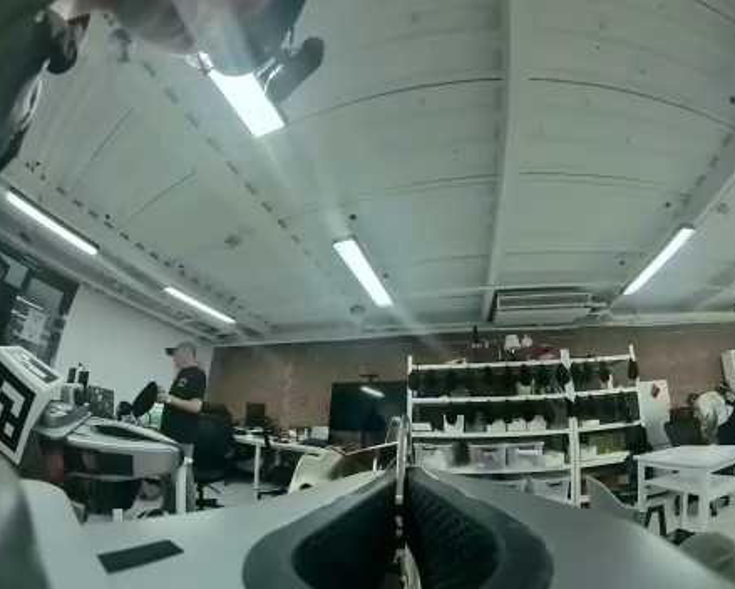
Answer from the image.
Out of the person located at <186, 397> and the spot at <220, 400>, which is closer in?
the person located at <186, 397>

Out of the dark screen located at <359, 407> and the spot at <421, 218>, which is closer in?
the spot at <421, 218>

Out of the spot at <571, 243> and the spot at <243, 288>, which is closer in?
the spot at <571, 243>

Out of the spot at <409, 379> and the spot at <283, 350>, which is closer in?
the spot at <409, 379>

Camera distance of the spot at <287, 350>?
about 4.73 metres

